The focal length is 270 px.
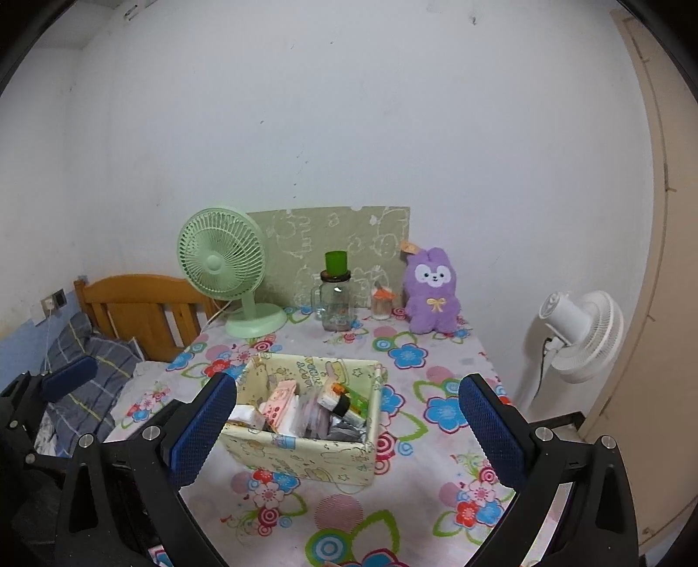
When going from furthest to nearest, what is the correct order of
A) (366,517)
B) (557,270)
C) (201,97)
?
(557,270)
(201,97)
(366,517)

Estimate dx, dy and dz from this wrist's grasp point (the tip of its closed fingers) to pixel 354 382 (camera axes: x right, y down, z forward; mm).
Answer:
(9, 88, 260)

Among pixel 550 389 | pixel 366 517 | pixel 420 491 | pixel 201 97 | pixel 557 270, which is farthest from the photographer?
pixel 550 389

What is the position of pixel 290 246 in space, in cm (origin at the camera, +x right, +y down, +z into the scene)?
(-15.8, -14.5, 72.6)

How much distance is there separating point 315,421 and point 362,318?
1.361 ft

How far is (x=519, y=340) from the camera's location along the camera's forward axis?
779 mm

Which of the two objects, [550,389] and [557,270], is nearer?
[557,270]

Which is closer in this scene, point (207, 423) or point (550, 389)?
point (207, 423)

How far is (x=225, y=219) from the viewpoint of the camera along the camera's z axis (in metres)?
0.484

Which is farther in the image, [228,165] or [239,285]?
[228,165]

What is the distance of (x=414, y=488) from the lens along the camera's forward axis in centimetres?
27.3

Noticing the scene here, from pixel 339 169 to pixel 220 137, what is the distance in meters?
0.368

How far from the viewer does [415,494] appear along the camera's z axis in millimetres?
264

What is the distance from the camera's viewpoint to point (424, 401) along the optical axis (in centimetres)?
42.1

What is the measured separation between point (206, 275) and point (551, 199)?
94.9 centimetres

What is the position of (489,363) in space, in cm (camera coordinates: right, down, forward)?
(29.9, 13.6, 49.7)

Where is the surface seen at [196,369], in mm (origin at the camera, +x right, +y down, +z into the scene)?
(-332, 155, 509)

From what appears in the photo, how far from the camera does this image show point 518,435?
0.211 ft

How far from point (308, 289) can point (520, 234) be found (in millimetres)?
649

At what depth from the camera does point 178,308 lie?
80.4 cm

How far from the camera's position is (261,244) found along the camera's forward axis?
20.74 inches

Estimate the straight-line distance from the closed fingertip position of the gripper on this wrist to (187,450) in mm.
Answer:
84

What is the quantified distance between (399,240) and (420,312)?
0.674 feet

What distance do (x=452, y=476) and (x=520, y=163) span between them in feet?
2.492

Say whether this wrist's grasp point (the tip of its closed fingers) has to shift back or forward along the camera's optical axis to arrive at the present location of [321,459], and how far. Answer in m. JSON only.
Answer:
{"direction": "forward", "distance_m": 0.129}

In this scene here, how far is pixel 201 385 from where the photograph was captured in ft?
1.514

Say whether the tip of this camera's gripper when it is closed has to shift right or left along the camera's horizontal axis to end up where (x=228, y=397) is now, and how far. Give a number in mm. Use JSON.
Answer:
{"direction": "left", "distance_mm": 50}
